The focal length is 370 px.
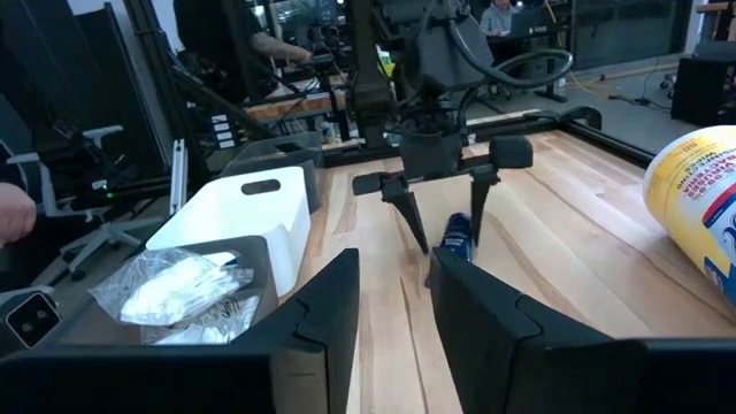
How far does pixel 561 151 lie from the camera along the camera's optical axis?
0.63 m

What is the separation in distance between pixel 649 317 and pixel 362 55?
21.13 inches

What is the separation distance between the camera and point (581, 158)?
0.59m

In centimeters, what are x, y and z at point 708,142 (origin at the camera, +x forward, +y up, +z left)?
(30.4, 5.4, -27.9)

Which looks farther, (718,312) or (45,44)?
(45,44)

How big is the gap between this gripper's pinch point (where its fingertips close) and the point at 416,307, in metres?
0.25

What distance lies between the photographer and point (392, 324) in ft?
1.08

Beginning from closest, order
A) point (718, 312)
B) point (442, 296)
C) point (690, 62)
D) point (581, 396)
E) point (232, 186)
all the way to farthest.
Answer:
point (581, 396)
point (442, 296)
point (718, 312)
point (232, 186)
point (690, 62)

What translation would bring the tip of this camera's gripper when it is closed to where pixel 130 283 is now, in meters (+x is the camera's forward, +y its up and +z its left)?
(0.175, -0.039, 0.191)

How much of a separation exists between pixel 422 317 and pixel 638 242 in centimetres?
23.7

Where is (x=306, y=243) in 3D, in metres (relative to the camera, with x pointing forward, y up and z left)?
(0.485, -0.045, 0.079)

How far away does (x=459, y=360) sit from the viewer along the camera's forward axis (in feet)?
0.28

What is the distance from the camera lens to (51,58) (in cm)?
298.7

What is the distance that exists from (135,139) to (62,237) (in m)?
1.06

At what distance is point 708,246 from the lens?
0.27 m

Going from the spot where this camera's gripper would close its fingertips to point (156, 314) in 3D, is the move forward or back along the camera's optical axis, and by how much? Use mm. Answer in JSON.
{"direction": "forward", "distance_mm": 156}

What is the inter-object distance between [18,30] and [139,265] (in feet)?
12.45

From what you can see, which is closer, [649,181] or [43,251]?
[649,181]

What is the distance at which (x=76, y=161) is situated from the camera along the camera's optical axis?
2.504 ft

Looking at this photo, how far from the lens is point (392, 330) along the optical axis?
32.2 cm

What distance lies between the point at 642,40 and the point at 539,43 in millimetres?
1263

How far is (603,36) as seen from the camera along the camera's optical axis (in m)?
4.21

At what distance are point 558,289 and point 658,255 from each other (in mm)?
109

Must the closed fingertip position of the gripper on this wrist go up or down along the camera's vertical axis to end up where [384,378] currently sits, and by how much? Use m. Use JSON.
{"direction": "down", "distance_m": 0.108}

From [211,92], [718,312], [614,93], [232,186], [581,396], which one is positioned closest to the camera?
[581,396]

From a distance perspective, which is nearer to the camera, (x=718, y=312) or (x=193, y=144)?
(x=718, y=312)

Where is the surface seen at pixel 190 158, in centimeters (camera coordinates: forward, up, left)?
(73.6, 9.8, 34.8)
